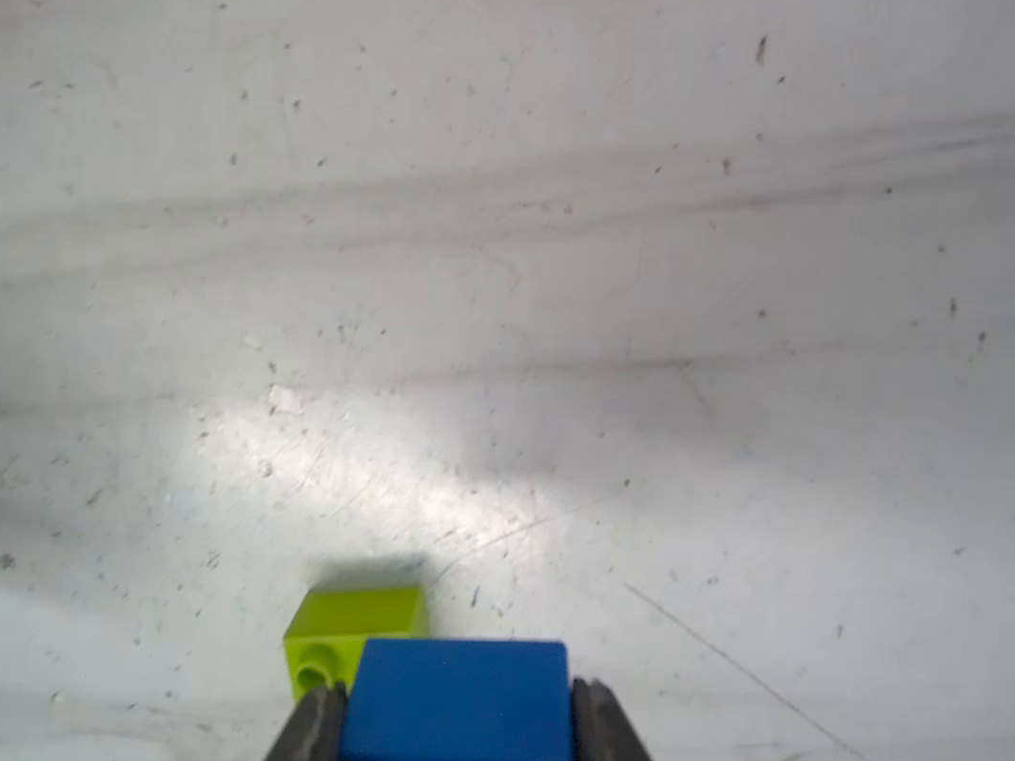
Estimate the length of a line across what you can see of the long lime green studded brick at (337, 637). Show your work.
True span ≈ 3.4 cm
Opposite edges: (284, 648), (427, 620)
Span in pixels = √((427 - 284)² + (648 - 620)²) = 146 px
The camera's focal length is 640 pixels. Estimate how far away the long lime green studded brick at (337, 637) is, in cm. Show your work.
Distance = focal length · true span / span in pixels = 640 · 3.4 / 146 = 14.9 cm
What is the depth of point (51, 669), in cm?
18.2
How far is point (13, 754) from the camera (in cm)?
19.0
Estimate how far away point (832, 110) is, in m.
0.133
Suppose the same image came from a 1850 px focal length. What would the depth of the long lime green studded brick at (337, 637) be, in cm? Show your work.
Distance = focal length · true span / span in pixels = 1850 · 3.4 / 146 = 43.1 cm
